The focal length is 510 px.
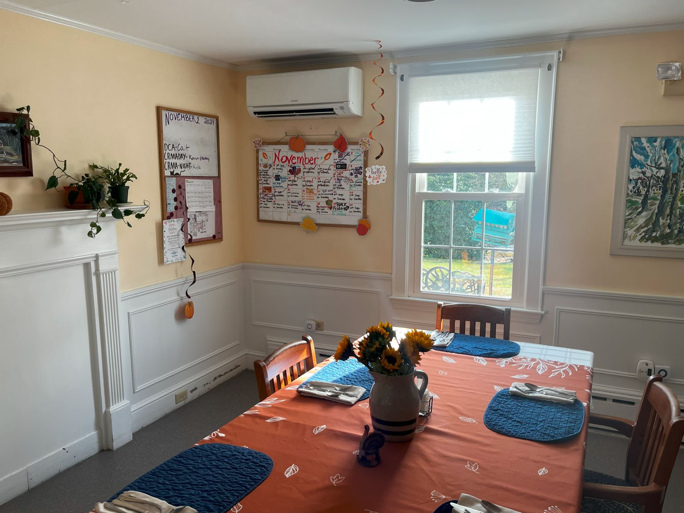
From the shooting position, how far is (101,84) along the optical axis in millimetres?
2950

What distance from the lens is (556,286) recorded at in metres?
3.28

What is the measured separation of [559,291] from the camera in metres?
3.26

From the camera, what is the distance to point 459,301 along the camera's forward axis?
11.6ft

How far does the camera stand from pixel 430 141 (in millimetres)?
3474

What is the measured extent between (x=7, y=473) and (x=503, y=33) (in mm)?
3573

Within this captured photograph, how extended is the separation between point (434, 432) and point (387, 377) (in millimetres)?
276

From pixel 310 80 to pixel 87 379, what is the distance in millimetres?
2345

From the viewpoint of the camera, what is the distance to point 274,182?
13.0 ft

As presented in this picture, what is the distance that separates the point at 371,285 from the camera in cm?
378

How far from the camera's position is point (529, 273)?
3313mm

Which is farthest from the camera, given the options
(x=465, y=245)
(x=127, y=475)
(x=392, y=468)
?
(x=465, y=245)

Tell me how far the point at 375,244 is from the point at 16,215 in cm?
221

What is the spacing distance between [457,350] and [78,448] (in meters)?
2.17

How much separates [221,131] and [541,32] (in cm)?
228

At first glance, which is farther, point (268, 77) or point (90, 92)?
point (268, 77)

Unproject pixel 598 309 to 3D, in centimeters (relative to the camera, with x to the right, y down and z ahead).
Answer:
(160, 34, 319)

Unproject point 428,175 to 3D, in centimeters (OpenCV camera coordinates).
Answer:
(61, -56, 358)

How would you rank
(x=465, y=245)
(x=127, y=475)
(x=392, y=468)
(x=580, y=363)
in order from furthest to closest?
(x=465, y=245), (x=127, y=475), (x=580, y=363), (x=392, y=468)

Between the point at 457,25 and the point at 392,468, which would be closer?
the point at 392,468

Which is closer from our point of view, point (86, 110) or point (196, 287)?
point (86, 110)

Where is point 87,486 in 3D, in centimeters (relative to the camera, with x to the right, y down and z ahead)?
(-133, 120, 268)

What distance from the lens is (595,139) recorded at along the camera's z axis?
309cm
